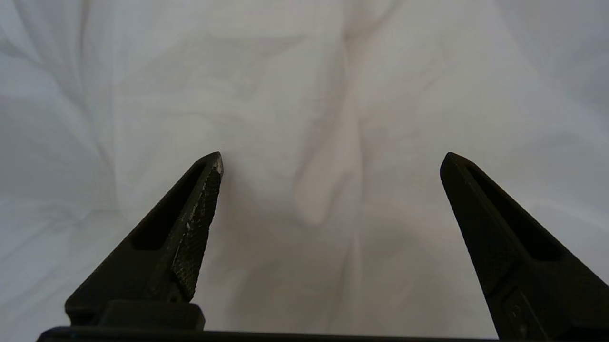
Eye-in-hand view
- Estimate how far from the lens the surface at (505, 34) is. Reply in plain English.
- Maybe 7.4 in.
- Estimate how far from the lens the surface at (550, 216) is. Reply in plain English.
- Maybe 5.9 in.
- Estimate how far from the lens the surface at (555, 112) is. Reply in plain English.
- Maybe 6.6 in.
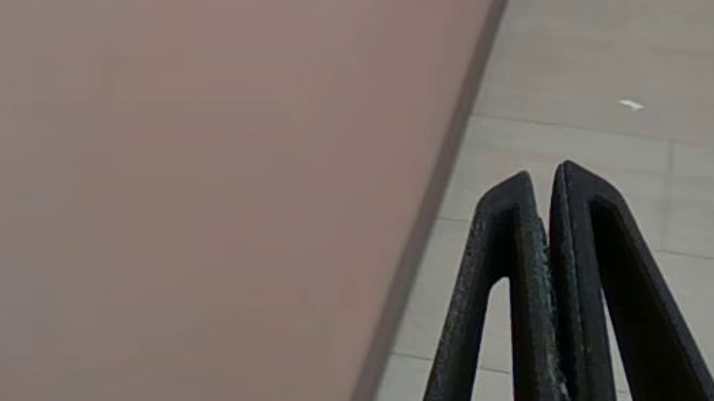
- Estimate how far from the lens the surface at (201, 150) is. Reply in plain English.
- Maybe 17.8 in.
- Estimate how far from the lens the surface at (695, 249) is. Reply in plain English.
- Maybe 37.4 in.
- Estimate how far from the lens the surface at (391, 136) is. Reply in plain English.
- Maybe 32.0 in.
